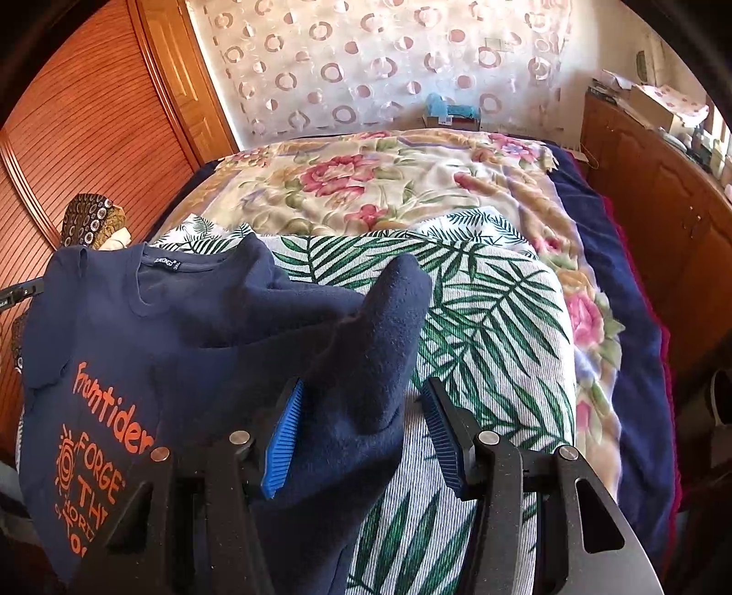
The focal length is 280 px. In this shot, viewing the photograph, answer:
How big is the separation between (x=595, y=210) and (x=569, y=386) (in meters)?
0.765

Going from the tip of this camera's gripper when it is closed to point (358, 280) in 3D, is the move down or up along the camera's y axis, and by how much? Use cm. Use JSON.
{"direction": "up", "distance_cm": 5.6}

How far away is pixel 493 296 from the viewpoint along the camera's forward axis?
0.479 ft

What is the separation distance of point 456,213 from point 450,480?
62.9 centimetres

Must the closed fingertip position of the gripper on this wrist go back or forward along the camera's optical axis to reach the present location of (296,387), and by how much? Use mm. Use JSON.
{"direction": "back", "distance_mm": 29}

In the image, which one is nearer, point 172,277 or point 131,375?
point 131,375

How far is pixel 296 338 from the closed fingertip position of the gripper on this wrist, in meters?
0.041

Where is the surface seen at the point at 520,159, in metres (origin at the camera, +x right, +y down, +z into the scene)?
(0.518, -0.508, 0.739)

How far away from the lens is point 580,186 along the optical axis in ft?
2.051

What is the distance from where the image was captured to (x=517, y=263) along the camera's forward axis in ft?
0.518

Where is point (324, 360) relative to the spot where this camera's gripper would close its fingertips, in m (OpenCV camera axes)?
(-0.018, -0.017, -0.017)

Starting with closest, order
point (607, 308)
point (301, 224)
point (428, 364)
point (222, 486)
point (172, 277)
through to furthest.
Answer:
point (222, 486) → point (428, 364) → point (172, 277) → point (607, 308) → point (301, 224)

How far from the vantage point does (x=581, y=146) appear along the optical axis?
116.4 centimetres

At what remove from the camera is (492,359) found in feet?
0.408

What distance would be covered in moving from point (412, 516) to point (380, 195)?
73.4 centimetres

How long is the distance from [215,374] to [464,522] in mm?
143

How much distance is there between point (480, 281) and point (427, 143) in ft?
3.022

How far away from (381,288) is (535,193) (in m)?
0.750

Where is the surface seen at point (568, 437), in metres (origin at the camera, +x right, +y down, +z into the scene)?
(0.091, 0.056, 0.093)

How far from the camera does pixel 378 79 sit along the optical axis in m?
1.273

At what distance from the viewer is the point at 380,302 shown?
4.16 inches

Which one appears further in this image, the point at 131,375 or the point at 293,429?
the point at 131,375

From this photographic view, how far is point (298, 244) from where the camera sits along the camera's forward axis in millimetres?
205

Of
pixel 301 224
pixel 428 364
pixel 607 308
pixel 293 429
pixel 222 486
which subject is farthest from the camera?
pixel 301 224

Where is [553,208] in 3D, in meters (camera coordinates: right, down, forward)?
(0.482, -0.266, 0.569)

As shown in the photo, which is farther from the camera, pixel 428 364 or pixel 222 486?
pixel 428 364

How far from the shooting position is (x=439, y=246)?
0.576ft
